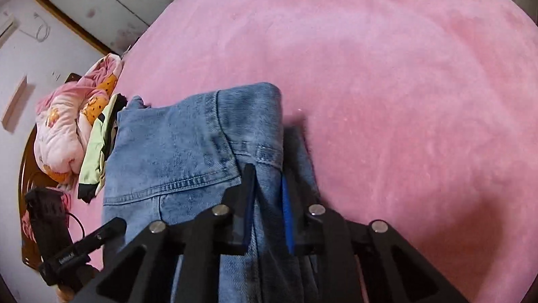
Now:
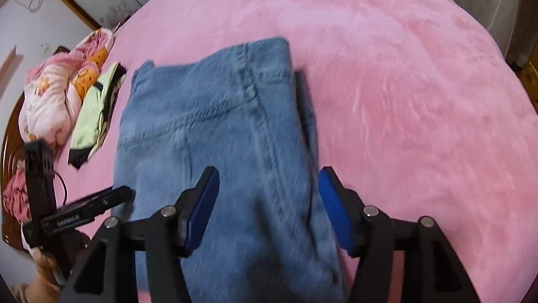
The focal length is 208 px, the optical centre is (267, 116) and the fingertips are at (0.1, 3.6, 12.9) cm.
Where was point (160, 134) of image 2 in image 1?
[139, 200]
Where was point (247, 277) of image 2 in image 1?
out of view
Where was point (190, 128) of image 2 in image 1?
[164, 199]
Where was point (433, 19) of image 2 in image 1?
[481, 15]
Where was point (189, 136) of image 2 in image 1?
[164, 209]
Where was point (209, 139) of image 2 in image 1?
[186, 216]
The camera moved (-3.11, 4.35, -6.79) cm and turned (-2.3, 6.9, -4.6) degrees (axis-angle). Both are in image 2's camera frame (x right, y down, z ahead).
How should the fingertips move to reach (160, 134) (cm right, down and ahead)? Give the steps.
In image 1: (139, 200)
Lens distortion: too large to triangulate
Estimated depth ≈ 22.1 cm
Right of the camera ≈ -12.6 cm
Down from the camera ≈ 2.1 cm
From the fingertips = (right, down, depth) - fingertips = (-12.6, 2.1, 22.1) - (0.1, 3.6, 12.9) = (-12.7, -1.5, 9.2) cm
Between the fingers? no
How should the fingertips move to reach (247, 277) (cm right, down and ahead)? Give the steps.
In image 1: out of view, so can't triangulate
Estimated depth ≈ 12.3 cm
Right of the camera ≈ -1.6 cm
Down from the camera ≈ 12.2 cm
From the fingertips = (right, down, depth) - fingertips = (-1.6, 12.2, 12.3) - (0.1, 3.6, 12.9) = (-1.7, 8.6, -0.6) cm
Between the fingers? no
